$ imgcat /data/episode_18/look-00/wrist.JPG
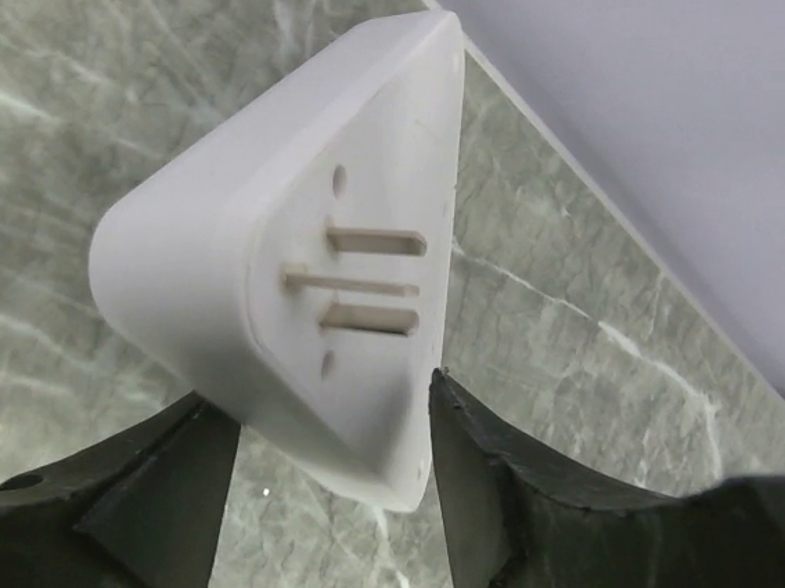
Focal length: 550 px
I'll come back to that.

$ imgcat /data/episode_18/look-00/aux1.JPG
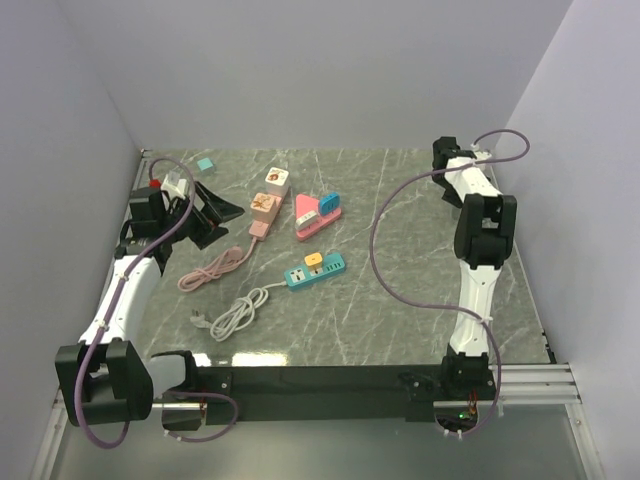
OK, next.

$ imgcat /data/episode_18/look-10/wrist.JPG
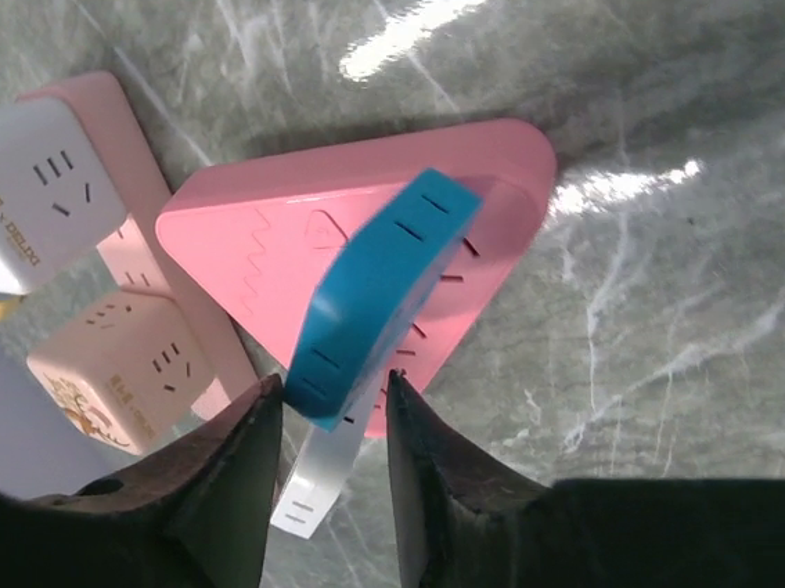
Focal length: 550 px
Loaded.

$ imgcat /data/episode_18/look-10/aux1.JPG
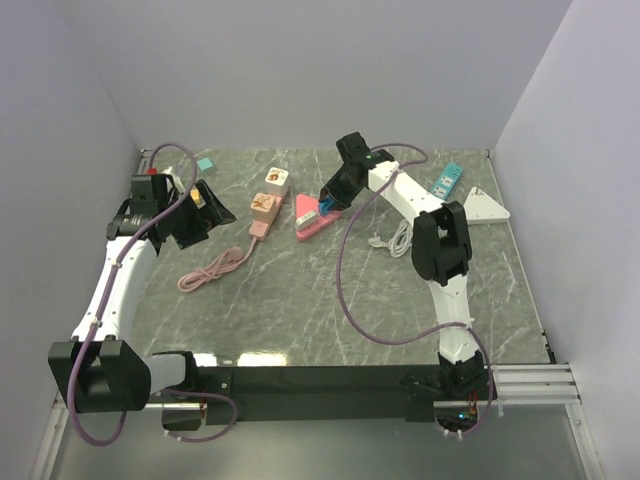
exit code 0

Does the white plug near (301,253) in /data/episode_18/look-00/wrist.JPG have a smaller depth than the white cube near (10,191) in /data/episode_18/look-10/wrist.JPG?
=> yes
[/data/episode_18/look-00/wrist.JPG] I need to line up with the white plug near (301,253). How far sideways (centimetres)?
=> 0.4 cm left
